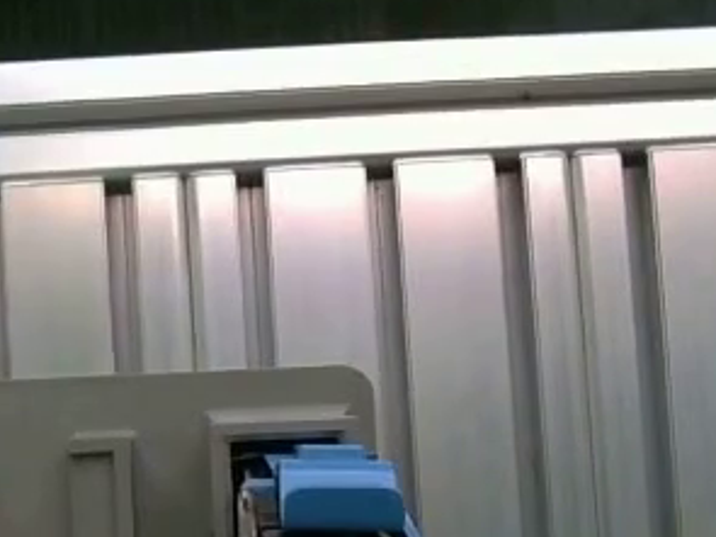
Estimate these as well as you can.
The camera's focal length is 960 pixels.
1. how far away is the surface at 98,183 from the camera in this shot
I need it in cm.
28.9 centimeters.
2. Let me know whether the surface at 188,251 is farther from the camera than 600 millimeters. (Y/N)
N.
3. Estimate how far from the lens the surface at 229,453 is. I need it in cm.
25.6 centimeters.
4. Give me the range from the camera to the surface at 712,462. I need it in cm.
29.9 centimeters.
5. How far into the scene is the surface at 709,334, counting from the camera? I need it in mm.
305 millimeters.
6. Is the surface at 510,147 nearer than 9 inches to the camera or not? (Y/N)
N.
